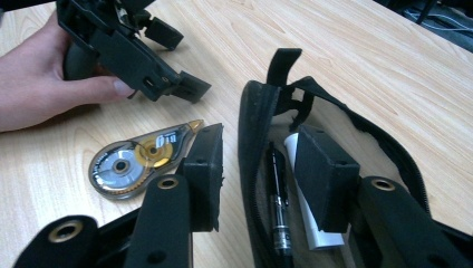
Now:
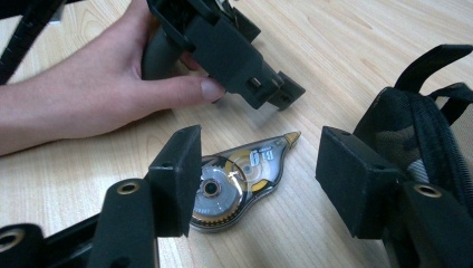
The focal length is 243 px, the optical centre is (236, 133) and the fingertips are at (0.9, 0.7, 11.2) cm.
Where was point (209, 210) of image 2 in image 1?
[117, 182]
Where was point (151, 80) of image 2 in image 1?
[70, 81]
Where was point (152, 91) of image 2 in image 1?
[69, 89]
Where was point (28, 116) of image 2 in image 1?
out of view
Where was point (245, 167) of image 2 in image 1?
[151, 149]
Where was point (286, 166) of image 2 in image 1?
[186, 146]
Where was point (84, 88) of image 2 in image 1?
[6, 88]
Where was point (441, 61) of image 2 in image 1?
[287, 60]
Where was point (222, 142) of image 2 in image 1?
[140, 130]
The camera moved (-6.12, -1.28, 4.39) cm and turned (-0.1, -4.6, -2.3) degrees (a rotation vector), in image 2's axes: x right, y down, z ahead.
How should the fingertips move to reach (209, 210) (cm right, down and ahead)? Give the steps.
Match in image 1: (117, 182)
Lens distortion: small
With the camera's turn undone = (117, 182) rotated by (0.1, 4.6, 2.3) degrees = (139, 176)
Disparity in x = 139 - 209 = -70 px
Pixels from centre = 139 - 236 = -97 px
Depth = (focal length · move right - pixels from centre · move ahead) / disparity = (243 · (-6.12) - (-97) · 4.39) / (-70) = (-1487.16 - (-425.83)) / (-70) = -1061.33 / (-70) = 15.2 cm
Right of the camera = (x - centre x) · depth / focal length = (209 - 236) · 15.2 / 243 = -1.7 cm
Down from the camera = (y - centre y) · depth / focal length = (210 - 133) · 15.2 / 243 = 4.8 cm
From the fingertips = (right, down, depth) - fingertips = (-1.7, 4.8, 15.2) - (0.9, 0.7, 11.2) = (-2.6, 4.1, 4.0) cm
Between the fingers? no
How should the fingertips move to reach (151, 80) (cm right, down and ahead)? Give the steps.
Match in image 1: (70, 81)
Lens distortion: small
With the camera's turn undone = (70, 81) rotated by (0.1, 4.6, 2.3) degrees = (99, 77)
Disparity in x = 99 - 151 = -52 px
Pixels from centre = 99 - 236 = -137 px
Depth = (focal length · move right - pixels from centre · move ahead) / disparity = (243 · (-6.12) - (-137) · 4.39) / (-52) = (-1487.16 - (-601.43)) / (-52) = -885.73 / (-52) = 17.0 cm
Right of the camera = (x - centre x) · depth / focal length = (151 - 236) · 17.0 / 243 = -5.9 cm
Down from the camera = (y - centre y) · depth / focal length = (80 - 133) · 17.0 / 243 = -3.7 cm
From the fingertips = (right, down, depth) - fingertips = (-5.9, -3.7, 17.0) - (0.9, 0.7, 11.2) = (-6.8, -4.4, 5.8) cm
Between the fingers? no
